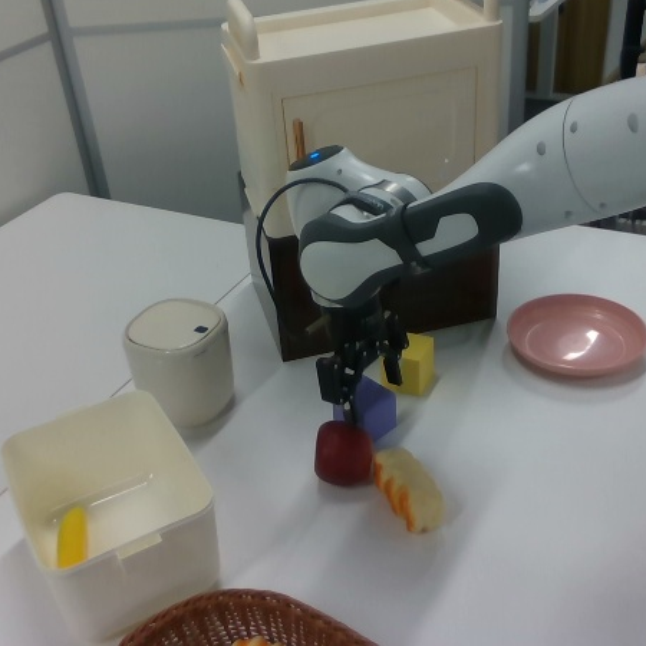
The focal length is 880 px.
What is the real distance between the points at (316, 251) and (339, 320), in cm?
18.9
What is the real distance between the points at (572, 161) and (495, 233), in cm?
9.0
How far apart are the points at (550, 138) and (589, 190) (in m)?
0.056
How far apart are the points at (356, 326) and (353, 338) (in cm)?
1.6
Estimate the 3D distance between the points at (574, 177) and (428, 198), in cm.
13.6
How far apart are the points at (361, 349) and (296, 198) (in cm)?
22.0
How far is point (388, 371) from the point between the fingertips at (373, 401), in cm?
4.8
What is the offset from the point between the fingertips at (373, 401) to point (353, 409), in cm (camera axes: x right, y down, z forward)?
-2.9, 0.6, -4.5
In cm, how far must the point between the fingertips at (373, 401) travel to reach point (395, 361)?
6.0
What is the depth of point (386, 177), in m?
0.949
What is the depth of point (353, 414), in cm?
110.2
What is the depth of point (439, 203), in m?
0.791
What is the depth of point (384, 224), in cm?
83.0
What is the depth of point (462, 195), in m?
0.774
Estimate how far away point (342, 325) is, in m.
1.052
